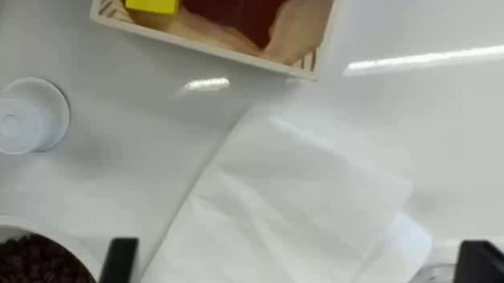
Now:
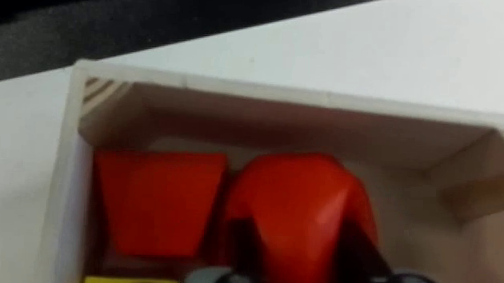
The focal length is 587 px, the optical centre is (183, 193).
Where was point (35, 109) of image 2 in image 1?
out of view
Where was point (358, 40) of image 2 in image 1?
out of view
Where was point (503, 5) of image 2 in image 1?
out of view
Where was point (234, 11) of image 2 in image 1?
out of view
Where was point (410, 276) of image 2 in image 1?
on the gripper
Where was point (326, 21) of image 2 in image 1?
out of view
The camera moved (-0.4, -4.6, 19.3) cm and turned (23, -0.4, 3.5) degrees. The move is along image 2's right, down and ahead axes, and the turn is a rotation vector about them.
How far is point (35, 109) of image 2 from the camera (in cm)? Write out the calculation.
In image 1: out of view, so can't triangulate
Depth ≈ 22.7 cm
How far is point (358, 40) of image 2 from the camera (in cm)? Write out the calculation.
In image 1: out of view, so can't triangulate
Depth ≈ 22.1 cm
